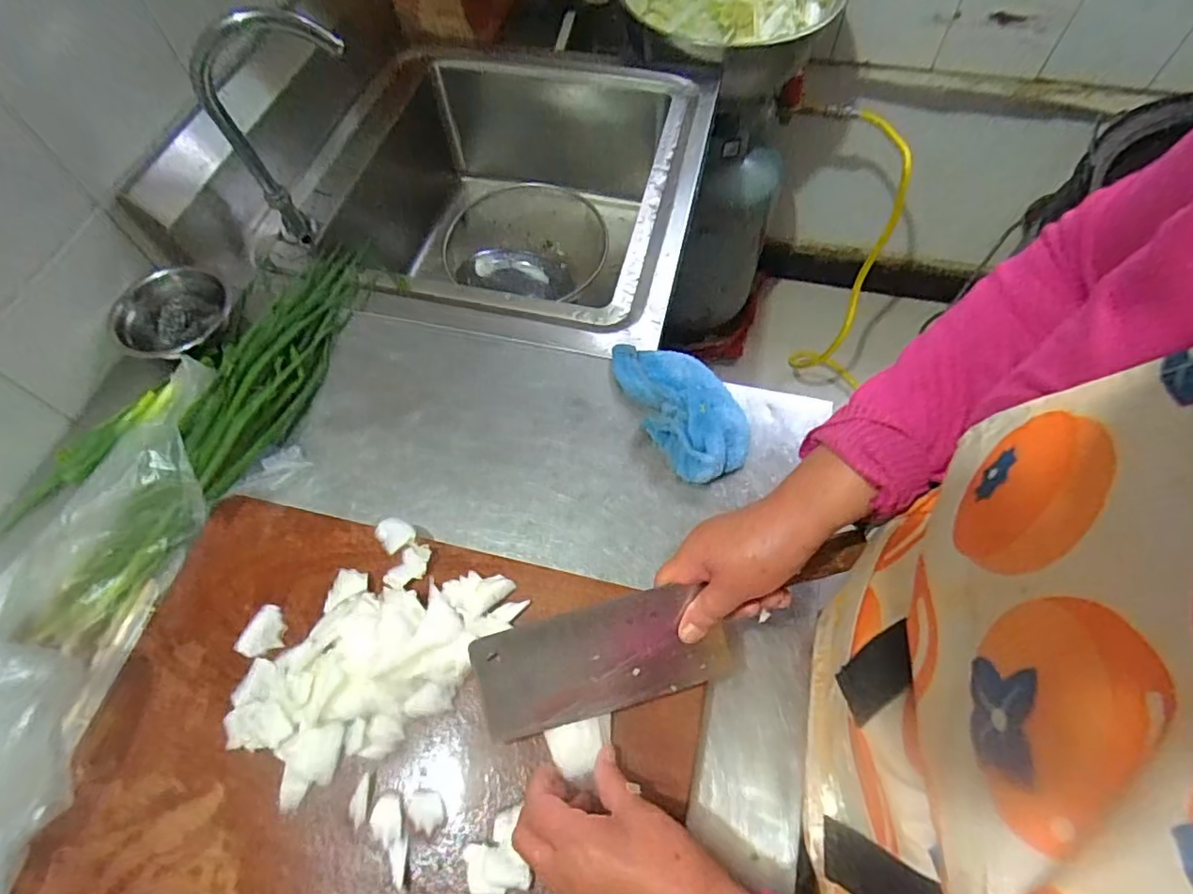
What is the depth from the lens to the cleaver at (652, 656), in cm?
45.5
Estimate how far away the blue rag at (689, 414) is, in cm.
62.9
